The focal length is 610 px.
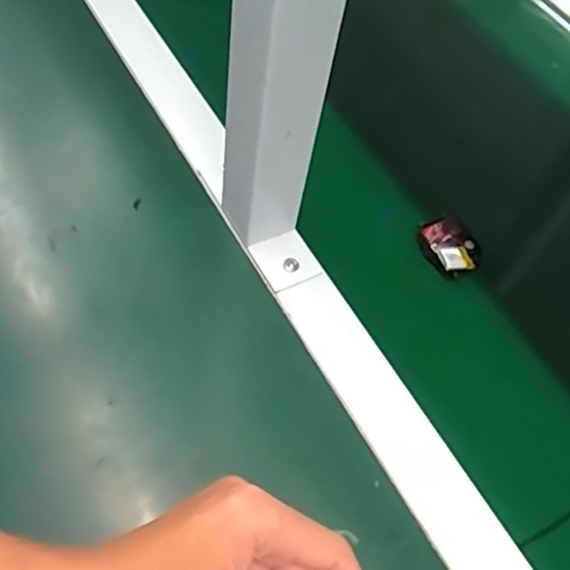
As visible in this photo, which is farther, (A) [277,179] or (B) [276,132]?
(A) [277,179]

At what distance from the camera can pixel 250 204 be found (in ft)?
1.24

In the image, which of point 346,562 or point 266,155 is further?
point 266,155

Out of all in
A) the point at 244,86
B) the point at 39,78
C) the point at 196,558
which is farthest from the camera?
the point at 39,78

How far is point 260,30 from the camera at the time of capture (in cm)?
28.6

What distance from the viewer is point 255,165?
0.35 m

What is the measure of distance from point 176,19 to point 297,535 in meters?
0.51

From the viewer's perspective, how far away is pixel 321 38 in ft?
0.96

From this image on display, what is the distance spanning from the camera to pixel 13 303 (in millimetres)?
728

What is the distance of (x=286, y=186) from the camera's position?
0.38 metres

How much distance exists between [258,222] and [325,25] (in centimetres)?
14.1

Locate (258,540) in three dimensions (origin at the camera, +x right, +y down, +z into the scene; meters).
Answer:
(-0.011, 0.108, 0.256)

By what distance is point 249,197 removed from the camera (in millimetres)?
373

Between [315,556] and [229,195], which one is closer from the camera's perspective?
[315,556]

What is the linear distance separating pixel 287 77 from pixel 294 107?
0.078 ft

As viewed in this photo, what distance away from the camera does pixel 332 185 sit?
0.44 m

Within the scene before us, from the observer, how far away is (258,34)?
289 millimetres

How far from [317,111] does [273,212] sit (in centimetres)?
8.2

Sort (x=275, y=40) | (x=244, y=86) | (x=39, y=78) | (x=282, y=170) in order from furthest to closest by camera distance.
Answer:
(x=39, y=78), (x=282, y=170), (x=244, y=86), (x=275, y=40)

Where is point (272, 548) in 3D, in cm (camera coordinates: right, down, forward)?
(-0.5, 11.3, 25.9)

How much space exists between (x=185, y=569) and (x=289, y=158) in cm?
22.6

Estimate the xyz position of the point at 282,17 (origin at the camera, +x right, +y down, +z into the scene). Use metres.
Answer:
(-0.001, -0.120, 0.272)
